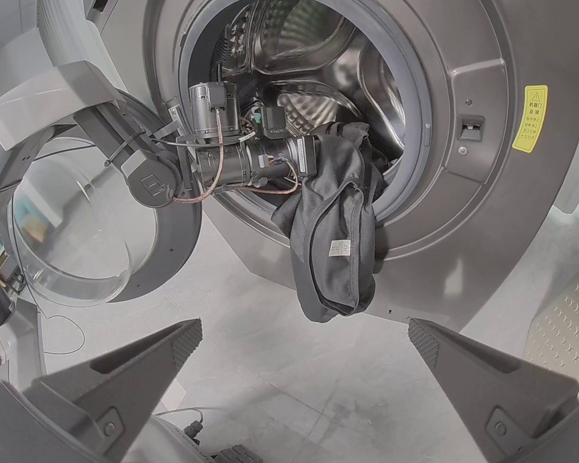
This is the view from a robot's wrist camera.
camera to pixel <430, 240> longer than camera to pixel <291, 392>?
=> no
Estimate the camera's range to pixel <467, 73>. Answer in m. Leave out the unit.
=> 0.105
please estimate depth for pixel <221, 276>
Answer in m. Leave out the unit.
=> 0.757
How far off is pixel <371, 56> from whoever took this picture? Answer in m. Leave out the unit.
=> 0.321
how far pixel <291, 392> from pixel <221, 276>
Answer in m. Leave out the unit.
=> 0.444
